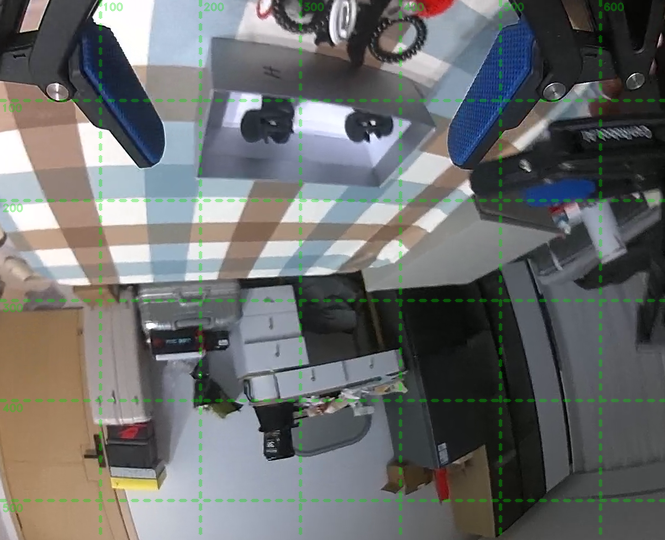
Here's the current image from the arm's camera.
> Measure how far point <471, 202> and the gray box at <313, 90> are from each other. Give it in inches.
roughly 16.6 inches
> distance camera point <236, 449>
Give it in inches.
Point <236, 449> sits about 72.3 inches away.
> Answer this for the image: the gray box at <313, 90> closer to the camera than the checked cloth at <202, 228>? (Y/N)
Y
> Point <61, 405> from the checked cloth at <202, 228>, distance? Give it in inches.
78.1 inches
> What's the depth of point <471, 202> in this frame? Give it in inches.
21.4 inches from the camera.
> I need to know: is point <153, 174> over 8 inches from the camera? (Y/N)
Y
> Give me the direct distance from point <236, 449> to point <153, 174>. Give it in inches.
Looks like 78.1 inches.
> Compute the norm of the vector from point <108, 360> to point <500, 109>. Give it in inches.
It's about 67.4 inches.
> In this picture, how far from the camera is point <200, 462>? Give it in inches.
Looks like 67.6 inches.
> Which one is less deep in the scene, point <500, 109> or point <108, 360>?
It's point <500, 109>.
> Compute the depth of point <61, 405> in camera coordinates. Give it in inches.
It's 57.6 inches away.
